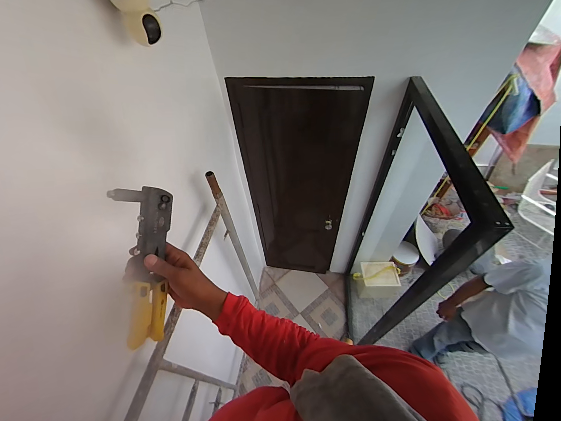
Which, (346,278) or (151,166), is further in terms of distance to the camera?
(346,278)

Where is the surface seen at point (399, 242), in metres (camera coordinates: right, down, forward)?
(1.195, 0.327, 2.382)

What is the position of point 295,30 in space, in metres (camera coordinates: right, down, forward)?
(0.070, -0.846, 1.114)

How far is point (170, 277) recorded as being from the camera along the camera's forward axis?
0.372 m

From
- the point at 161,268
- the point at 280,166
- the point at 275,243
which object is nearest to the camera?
the point at 161,268

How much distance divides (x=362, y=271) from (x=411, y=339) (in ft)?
2.504

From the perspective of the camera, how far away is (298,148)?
6.596ft

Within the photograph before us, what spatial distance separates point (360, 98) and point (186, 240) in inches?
44.22

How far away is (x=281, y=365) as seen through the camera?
41.8cm

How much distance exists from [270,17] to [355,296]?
2505mm

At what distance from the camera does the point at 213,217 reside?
1039 millimetres

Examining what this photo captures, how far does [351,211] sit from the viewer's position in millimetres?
1919

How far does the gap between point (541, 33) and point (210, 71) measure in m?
2.110

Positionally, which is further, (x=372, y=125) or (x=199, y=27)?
(x=372, y=125)

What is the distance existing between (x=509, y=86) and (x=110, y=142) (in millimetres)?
2146

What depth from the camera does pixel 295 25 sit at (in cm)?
109.9

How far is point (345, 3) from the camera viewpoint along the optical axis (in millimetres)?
990

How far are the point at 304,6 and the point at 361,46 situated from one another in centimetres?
30.6

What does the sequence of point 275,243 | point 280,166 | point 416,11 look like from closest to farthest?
point 416,11, point 280,166, point 275,243

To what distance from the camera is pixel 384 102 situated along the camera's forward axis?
1224mm

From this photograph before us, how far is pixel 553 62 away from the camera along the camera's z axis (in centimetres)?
142.2

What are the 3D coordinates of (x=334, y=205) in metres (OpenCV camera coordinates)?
(0.450, -0.040, 1.968)
